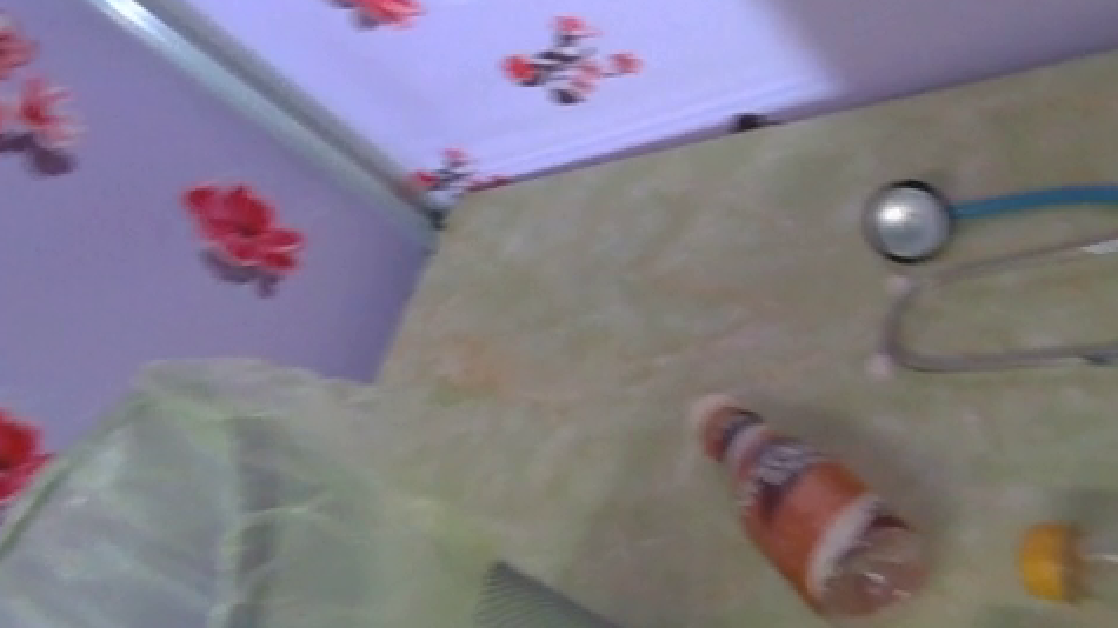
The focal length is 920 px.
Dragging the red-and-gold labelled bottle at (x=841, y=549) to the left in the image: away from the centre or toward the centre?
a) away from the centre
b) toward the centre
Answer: b) toward the centre
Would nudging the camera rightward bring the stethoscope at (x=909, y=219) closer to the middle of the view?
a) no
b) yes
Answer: b) yes
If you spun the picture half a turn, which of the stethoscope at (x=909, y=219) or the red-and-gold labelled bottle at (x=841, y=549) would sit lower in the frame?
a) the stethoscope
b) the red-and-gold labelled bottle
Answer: a) the stethoscope
